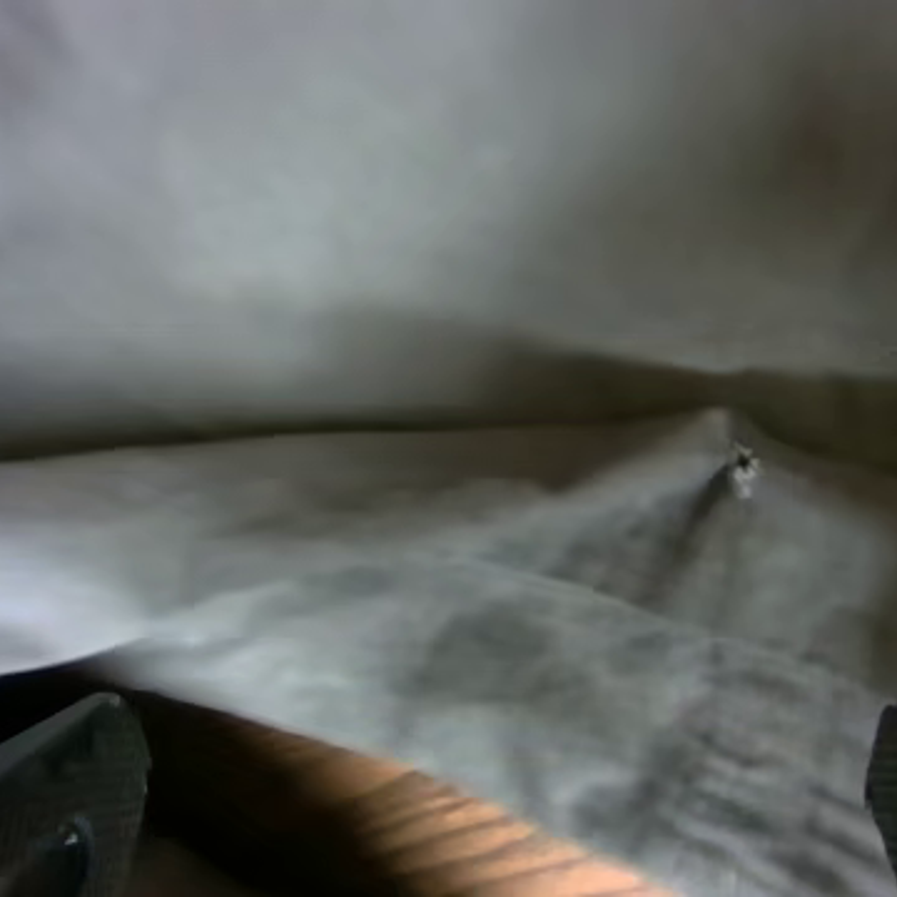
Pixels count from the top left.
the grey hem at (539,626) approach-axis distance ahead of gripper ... 0.047m
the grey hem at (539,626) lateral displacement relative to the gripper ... right: 0.006m
